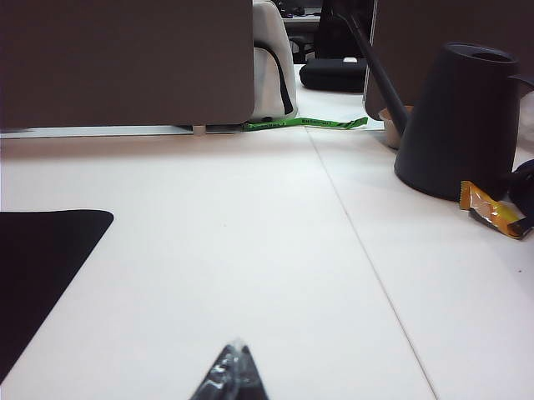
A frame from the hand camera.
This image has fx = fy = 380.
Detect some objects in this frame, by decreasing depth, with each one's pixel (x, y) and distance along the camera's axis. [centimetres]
- black case: [340, 75]; 96.7 cm
- green lanyard: [299, 121]; 73.7 cm
- white backpack: [274, 74]; 70.2 cm
- black watering can: [463, 123]; 44.6 cm
- orange snack wrapper: [496, 215]; 42.5 cm
- black mouse pad: [41, 253]; 37.6 cm

